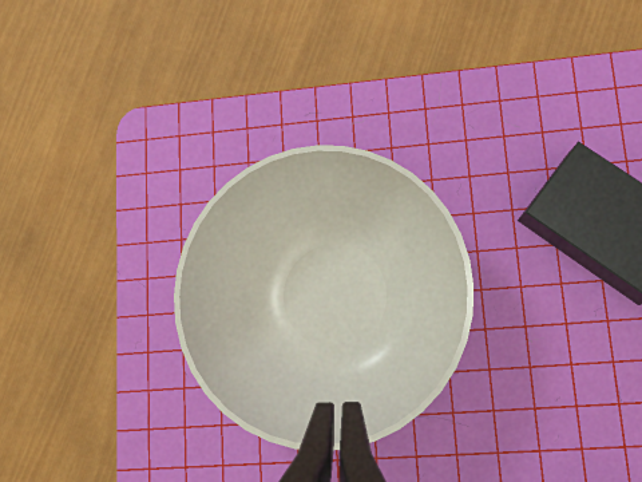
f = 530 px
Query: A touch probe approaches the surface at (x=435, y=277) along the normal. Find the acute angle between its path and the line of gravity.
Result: About 50°
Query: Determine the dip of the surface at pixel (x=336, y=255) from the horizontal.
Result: About 0°
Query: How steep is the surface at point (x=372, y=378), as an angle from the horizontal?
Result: About 41°
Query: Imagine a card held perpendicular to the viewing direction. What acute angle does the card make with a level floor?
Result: About 14°
